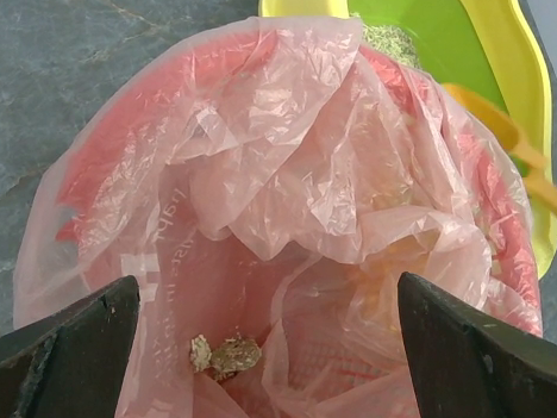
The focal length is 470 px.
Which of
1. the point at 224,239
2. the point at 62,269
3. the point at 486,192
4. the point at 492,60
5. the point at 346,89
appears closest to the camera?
the point at 62,269

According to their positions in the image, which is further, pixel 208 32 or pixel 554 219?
pixel 554 219

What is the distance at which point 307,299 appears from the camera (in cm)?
35.1

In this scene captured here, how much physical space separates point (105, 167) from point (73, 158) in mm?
11

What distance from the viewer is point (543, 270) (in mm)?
472

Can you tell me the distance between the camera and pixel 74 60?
0.396 metres

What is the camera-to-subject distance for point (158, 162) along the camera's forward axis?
0.182 m

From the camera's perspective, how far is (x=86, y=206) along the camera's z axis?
16.1 centimetres

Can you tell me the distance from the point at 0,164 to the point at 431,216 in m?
0.311

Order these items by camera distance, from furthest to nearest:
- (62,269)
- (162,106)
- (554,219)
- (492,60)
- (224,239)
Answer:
(492,60) > (554,219) > (224,239) > (162,106) > (62,269)

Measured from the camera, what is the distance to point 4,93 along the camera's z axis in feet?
1.193

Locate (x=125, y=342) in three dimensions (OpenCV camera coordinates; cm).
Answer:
(-4.5, 3.9, 13.5)

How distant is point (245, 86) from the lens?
215mm

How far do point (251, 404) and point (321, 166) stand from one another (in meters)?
0.207

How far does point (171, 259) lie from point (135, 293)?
0.524ft

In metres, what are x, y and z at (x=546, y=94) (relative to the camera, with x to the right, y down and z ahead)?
(0.262, -0.112, 0.460)

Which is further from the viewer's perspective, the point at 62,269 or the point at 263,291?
the point at 263,291

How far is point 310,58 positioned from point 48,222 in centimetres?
13.3

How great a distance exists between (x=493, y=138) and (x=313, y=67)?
0.115 meters

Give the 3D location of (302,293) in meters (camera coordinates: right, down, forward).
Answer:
(0.018, 0.064, 0.353)

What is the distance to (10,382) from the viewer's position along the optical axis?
78mm

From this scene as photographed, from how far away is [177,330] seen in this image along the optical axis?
326 millimetres

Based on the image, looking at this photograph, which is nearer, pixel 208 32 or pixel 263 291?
pixel 208 32
